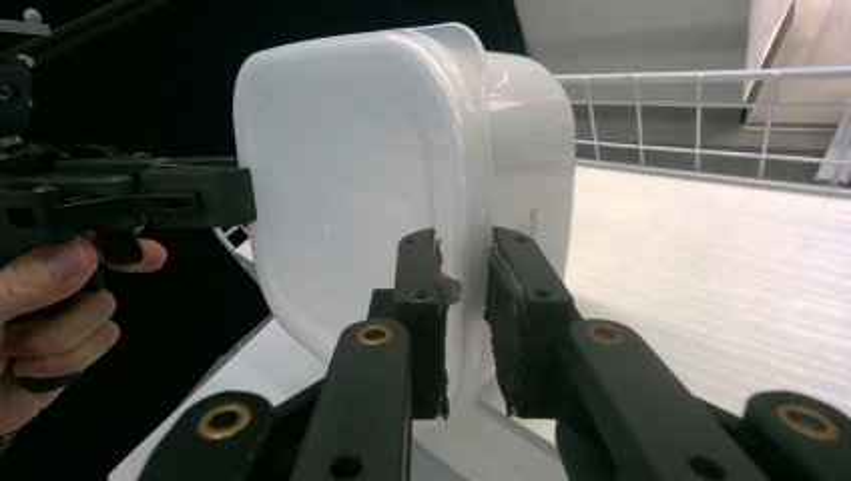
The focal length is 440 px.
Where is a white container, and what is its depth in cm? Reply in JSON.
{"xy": [406, 129], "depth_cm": 12.0}
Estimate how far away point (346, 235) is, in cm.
16.7
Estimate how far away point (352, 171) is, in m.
0.154
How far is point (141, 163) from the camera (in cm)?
19.1
